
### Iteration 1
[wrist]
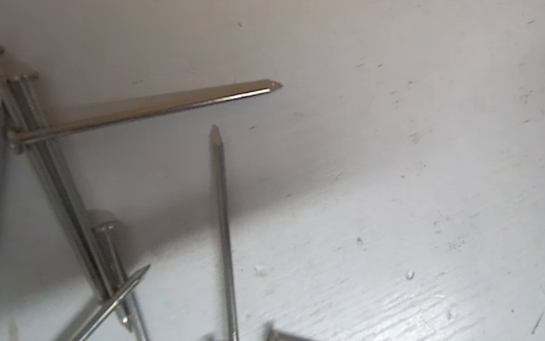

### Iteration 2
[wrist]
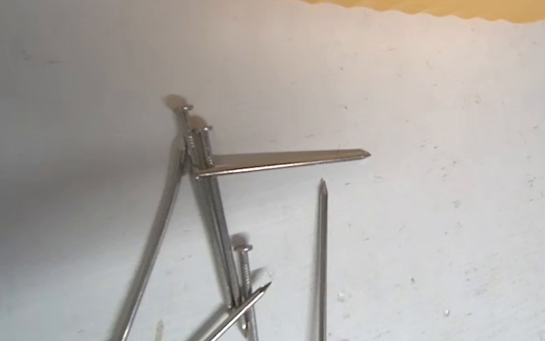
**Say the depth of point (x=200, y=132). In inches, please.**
About 6.8 in.

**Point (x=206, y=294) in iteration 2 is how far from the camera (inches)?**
The camera is 6.8 in from point (x=206, y=294) in iteration 2.

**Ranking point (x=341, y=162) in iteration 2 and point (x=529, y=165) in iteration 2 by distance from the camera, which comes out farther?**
Point (x=529, y=165) in iteration 2 is deeper.

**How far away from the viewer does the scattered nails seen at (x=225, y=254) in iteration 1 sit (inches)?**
That's 6.0 in.

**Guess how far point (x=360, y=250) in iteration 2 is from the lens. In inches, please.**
I'd say 7.6 in.

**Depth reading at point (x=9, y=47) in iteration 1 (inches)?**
About 5.6 in from the camera.

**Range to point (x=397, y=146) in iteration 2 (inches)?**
7.8 in, roughly.

